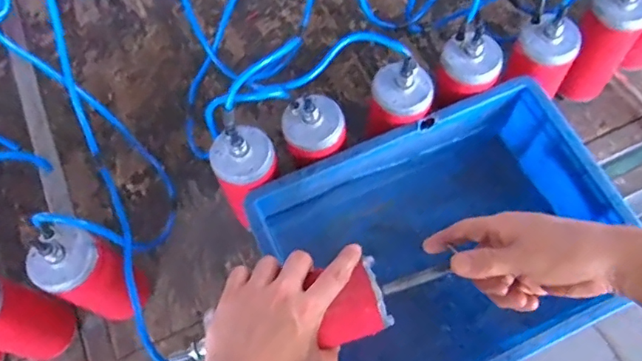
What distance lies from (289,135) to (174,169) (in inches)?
10.05

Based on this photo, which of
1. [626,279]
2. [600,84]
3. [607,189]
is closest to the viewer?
[626,279]

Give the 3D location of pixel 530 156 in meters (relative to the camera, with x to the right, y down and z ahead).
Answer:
(0.284, -0.032, 0.685)

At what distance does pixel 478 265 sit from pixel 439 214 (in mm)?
258

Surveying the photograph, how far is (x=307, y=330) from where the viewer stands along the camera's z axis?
0.436m

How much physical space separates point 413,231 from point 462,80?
20.6 cm

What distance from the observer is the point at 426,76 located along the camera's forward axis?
2.078 ft

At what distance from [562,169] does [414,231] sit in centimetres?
20.2

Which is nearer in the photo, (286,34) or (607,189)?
(607,189)

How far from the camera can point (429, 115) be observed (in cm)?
64.4

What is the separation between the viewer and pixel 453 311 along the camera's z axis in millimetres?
588

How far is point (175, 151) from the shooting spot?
79.9 cm

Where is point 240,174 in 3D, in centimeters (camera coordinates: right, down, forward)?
(-9.4, -0.6, 59.5)

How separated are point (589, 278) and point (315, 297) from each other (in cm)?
23.8

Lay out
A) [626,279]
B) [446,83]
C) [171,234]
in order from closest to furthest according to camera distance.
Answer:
[626,279]
[446,83]
[171,234]

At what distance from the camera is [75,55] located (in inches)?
34.66

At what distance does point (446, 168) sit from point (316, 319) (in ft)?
1.146

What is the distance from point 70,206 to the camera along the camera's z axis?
762mm

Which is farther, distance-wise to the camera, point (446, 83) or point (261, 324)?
point (446, 83)

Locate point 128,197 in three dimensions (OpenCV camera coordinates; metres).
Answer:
(-0.290, 0.027, 0.772)

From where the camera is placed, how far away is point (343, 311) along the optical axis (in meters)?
0.494

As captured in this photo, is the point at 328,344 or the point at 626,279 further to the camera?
the point at 328,344

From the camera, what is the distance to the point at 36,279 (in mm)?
548
